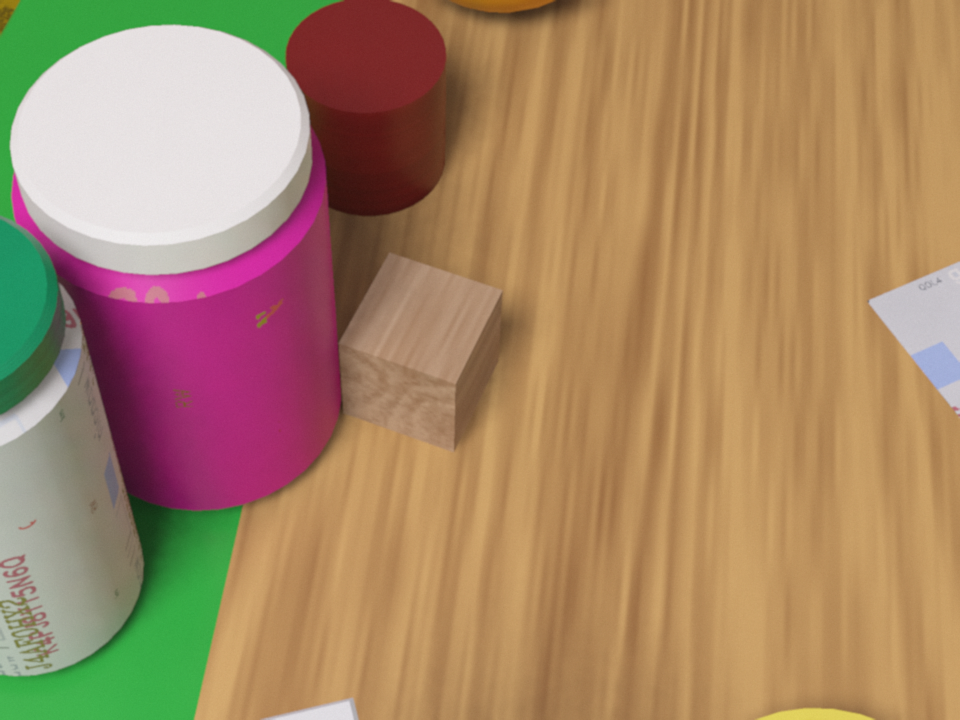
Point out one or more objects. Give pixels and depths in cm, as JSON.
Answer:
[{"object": "block", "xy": [420, 351], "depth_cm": 49.9}, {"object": "jar", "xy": [189, 256], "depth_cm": 41.5}]

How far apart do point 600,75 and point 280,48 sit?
11.2 centimetres

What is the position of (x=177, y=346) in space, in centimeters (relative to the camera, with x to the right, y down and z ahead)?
(-7.5, -0.3, 43.7)

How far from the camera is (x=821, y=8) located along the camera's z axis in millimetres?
635

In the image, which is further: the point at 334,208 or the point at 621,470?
the point at 334,208

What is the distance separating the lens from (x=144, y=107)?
432mm

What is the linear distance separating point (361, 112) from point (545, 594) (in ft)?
0.51

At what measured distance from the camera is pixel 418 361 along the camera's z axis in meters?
0.50

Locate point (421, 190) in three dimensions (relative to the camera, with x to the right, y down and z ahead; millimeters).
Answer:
(-19, -55, 574)

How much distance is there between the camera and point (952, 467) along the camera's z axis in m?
0.52

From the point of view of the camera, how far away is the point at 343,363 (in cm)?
50.7

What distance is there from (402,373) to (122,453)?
0.08m

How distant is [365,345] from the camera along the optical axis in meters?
0.50

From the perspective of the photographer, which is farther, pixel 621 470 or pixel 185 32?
pixel 621 470

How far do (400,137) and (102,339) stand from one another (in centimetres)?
14.3

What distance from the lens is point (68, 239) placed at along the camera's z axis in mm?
416

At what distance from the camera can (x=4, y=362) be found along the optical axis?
14.79 inches

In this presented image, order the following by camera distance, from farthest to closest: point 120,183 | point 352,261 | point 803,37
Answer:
point 803,37 > point 352,261 > point 120,183
